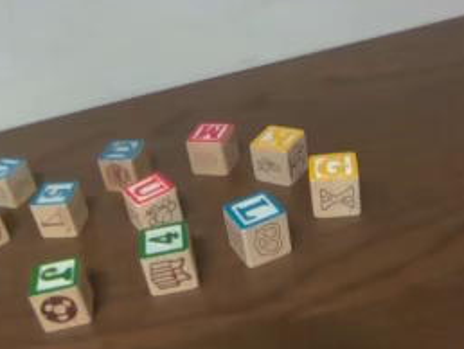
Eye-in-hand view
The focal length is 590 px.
Give the depth of the block at (x=254, y=214) relative to the camera. Tell me briefly. 0.350 m, roughly.
Give an estimate of the overall length of the cube at (x=166, y=241). Tell me briefly. Approximately 0.040 m.
Does the cube at (x=166, y=241) measure less than 0.05 m from side to side? yep
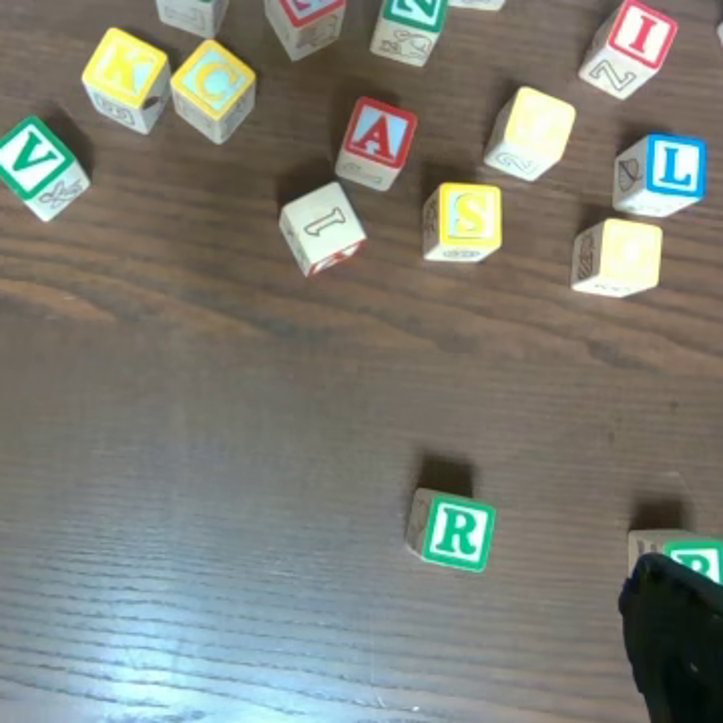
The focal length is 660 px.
Give the depth of the yellow cube at (x=621, y=244) relative to the camera. Tell me briefly. 0.311 m, roughly.
Does the block at (x=125, y=73) measure less than 0.06 m from side to side? yep
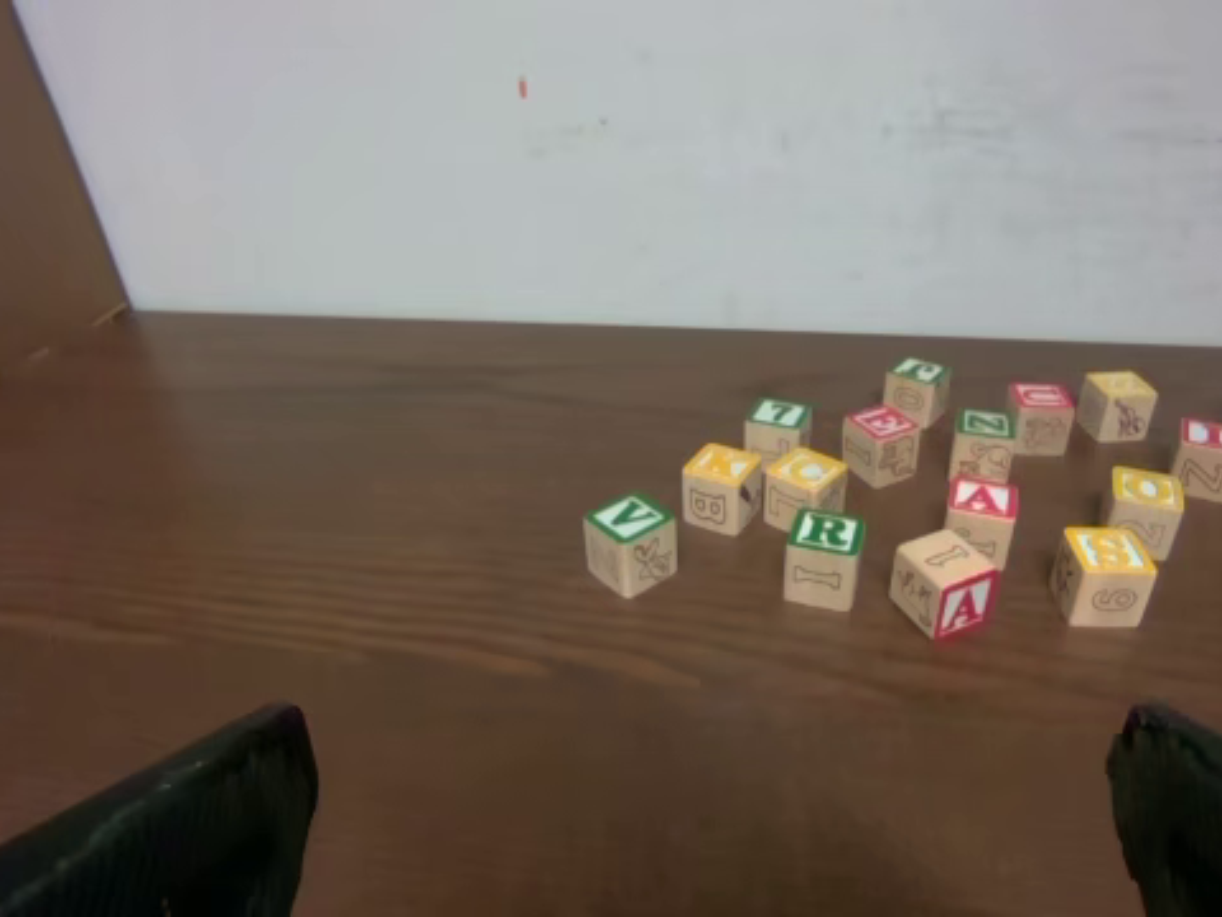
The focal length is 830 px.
Give the depth of the block at (x=630, y=526) relative to the camera. Tell me briefly. 0.360 m, roughly.
